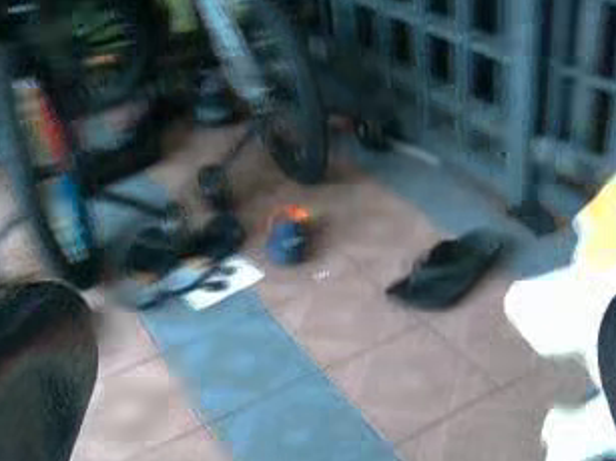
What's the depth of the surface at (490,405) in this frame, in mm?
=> 1118 mm
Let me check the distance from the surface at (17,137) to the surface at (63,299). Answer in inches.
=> 48.5 in
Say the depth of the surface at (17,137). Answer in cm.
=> 124.2 cm
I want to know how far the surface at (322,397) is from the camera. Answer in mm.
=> 1171 mm
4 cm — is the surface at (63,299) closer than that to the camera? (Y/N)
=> N
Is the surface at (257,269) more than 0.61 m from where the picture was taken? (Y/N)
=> Y
